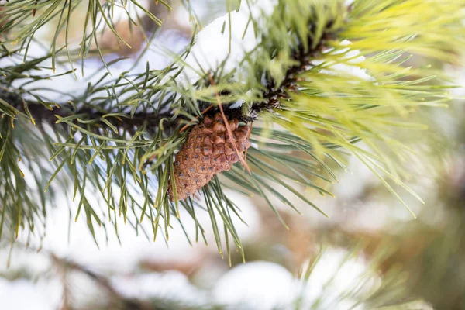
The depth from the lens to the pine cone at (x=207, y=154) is 23.6 cm.
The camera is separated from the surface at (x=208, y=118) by 24.1 cm.
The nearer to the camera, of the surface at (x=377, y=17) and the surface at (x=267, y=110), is the surface at (x=377, y=17).
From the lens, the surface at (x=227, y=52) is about 22.6 cm away.
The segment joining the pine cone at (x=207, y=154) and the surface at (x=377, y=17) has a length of 9.1 cm.
